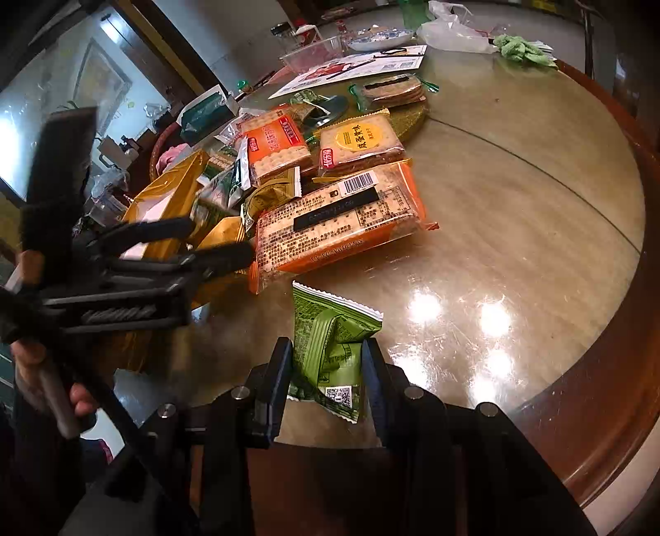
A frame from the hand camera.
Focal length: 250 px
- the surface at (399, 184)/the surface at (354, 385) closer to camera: surface at (354, 385)
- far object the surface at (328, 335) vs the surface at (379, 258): surface at (379, 258)
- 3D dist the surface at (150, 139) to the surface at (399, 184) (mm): 1646
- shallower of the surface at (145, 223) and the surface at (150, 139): surface at (145, 223)
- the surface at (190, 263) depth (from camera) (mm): 102
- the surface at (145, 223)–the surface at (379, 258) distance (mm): 186
